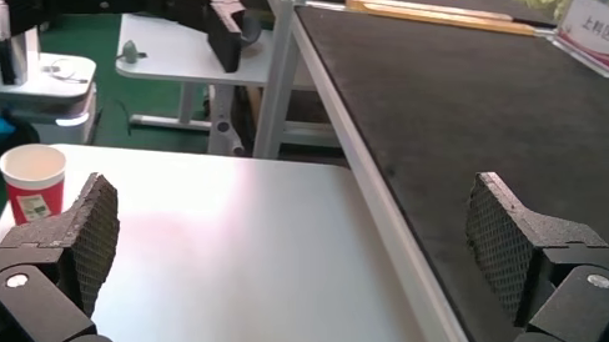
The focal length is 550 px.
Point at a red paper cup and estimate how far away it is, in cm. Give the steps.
Location: (31, 164)
Opposite edges: (8, 189), (64, 172)
Apparent size = √((64 − 8)² + (189 − 172)²) = 59 px
True size ≈ 8.0 cm
Distance = focal length × true size ÷ apparent size = 550 × 8.0 ÷ 59 = 74.6 cm
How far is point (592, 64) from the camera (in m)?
1.140
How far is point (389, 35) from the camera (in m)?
1.117
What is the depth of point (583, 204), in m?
0.628
